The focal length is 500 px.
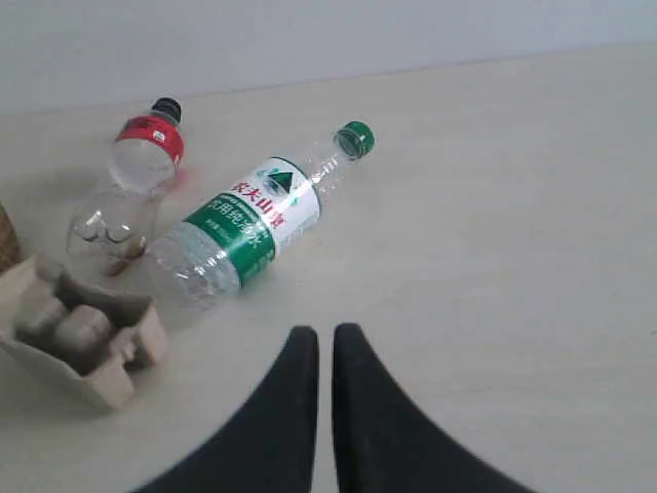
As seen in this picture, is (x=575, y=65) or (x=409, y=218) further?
(x=575, y=65)

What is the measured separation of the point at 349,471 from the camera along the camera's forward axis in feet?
0.241

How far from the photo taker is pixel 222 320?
35.5 cm

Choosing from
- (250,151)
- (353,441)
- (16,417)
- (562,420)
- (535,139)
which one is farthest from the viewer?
(250,151)

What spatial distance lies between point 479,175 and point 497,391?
0.704 feet

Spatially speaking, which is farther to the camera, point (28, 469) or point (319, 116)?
point (319, 116)

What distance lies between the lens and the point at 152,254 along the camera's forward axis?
13.53 inches

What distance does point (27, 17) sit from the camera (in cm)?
62.5

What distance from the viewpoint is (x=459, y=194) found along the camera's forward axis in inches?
16.77

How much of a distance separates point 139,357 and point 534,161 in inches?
13.97

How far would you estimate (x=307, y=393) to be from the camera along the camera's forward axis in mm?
86

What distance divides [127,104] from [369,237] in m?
0.449

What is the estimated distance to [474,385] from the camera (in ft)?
0.945

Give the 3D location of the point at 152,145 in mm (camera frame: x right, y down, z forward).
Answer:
(-162, -74, 471)

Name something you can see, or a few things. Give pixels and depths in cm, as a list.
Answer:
- red-label bottle (128,194): 45.5 cm
- green-capped bottle (252,221): 35.5 cm

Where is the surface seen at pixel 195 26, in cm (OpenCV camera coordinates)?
(-16.1, -24.4, 62.3)

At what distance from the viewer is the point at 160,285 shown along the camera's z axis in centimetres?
34.7

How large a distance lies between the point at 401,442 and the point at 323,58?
622mm
